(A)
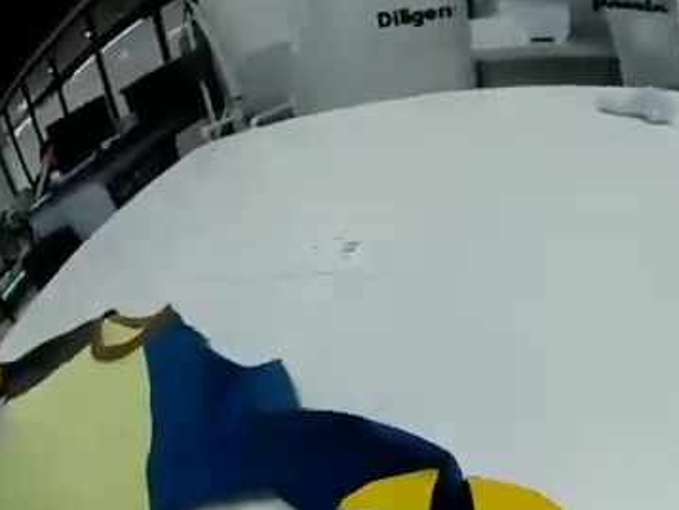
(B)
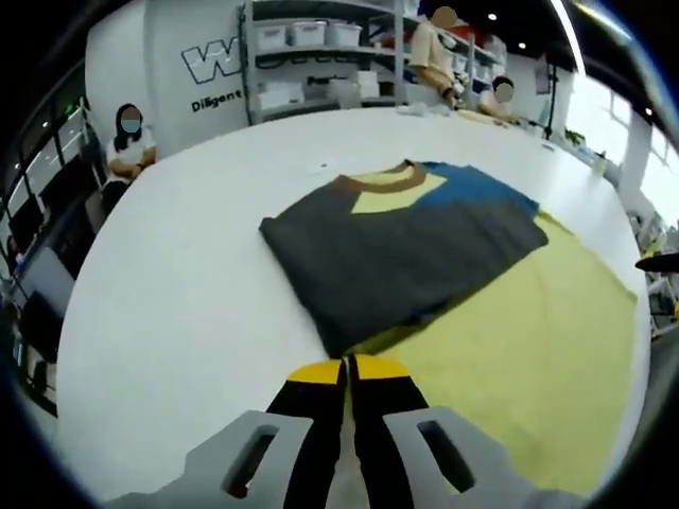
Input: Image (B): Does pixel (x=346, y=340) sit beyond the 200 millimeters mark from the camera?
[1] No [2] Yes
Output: 1
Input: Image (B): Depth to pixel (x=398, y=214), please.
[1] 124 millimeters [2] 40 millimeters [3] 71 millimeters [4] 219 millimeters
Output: 4
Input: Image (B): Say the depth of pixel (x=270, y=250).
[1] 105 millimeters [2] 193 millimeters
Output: 2
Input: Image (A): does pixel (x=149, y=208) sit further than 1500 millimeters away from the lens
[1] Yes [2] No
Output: 2
